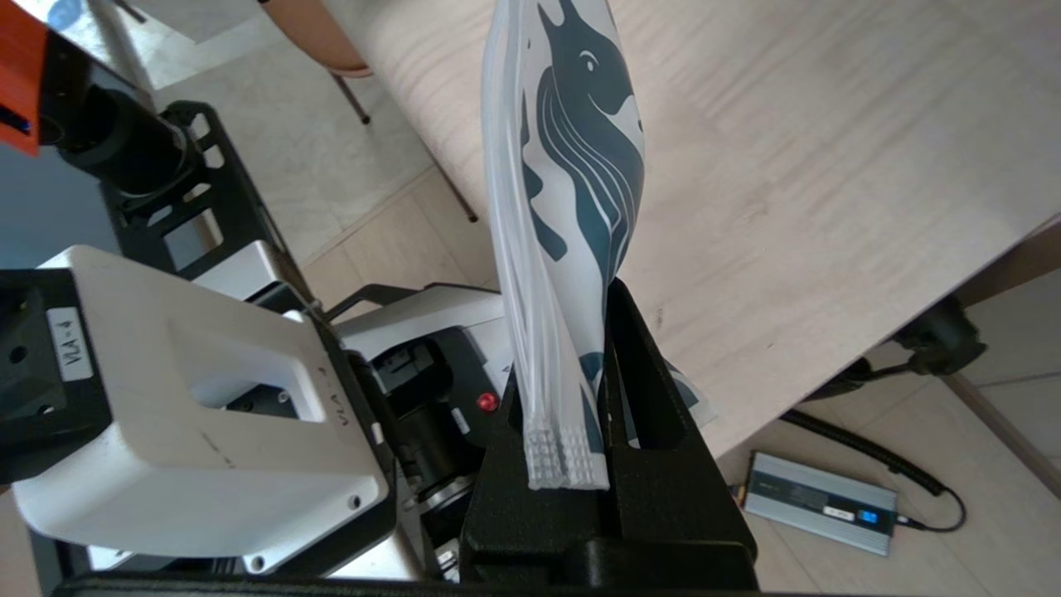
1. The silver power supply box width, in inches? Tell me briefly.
Measured across, the silver power supply box comes to 3.8in.
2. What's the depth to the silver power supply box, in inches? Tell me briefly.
The silver power supply box is at a depth of 32.9in.
